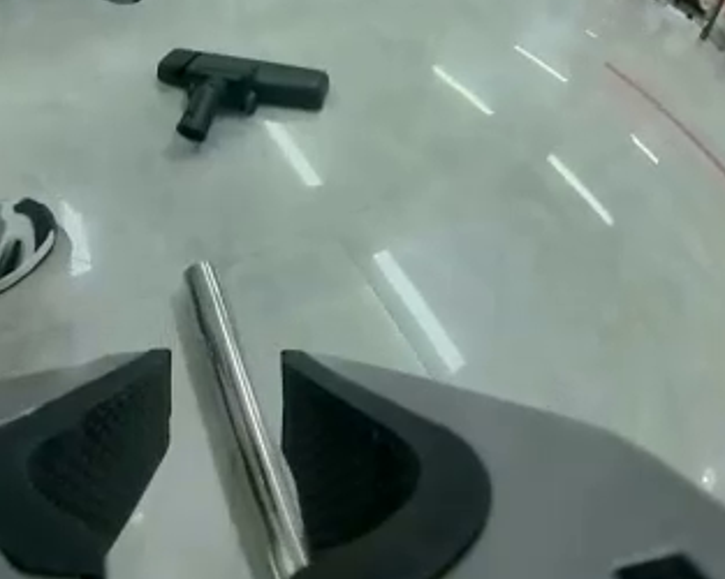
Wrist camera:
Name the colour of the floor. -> Pale greenish grey
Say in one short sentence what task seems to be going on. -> A gripper seems to be about to pick up a metal tube from the floor.
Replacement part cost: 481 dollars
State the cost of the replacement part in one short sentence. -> The replacement part costs 481 dollars.
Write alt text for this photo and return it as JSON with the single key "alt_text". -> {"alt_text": "A gripper's two dark-padded jaws on either side of a shiny metal tube, with a black T-shaped object farther away on a glossy floor."}
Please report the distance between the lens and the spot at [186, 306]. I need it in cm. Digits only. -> 28.7
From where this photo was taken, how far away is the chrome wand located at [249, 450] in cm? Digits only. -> 24.6
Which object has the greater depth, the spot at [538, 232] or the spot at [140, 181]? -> spot at [538, 232]
